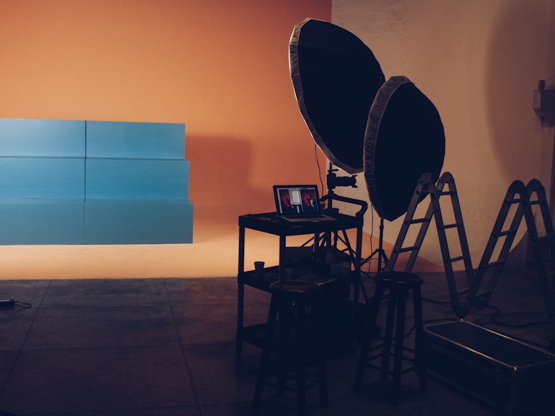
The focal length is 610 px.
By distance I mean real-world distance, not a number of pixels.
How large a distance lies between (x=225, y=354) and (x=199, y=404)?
551mm

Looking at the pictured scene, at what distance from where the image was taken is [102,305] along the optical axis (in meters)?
3.68

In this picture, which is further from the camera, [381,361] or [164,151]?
[164,151]

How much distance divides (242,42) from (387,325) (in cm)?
577

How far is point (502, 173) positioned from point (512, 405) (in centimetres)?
312

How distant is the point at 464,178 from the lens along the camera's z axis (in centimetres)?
551

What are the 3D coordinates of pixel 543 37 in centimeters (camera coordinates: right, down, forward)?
(209, -134, 484)

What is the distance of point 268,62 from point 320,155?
1.37 meters

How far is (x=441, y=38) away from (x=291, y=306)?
4101 mm

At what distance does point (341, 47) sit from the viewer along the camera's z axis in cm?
318

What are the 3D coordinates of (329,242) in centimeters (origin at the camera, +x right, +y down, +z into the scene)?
(28, 18, 331)

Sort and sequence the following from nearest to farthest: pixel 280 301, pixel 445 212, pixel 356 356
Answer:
pixel 280 301
pixel 356 356
pixel 445 212

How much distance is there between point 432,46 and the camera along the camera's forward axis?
19.5 feet

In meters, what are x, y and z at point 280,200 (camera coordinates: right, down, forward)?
(0.01, -0.04, 2.90)

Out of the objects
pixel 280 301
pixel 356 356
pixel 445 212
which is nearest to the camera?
pixel 280 301

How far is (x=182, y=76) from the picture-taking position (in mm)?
7500

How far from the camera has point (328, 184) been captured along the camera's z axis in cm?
322

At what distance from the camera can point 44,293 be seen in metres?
3.92

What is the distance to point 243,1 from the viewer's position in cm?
761

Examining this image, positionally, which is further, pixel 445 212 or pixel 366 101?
pixel 445 212

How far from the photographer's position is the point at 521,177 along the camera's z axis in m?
4.99

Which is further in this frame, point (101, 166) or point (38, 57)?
point (38, 57)

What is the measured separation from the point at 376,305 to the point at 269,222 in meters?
0.60
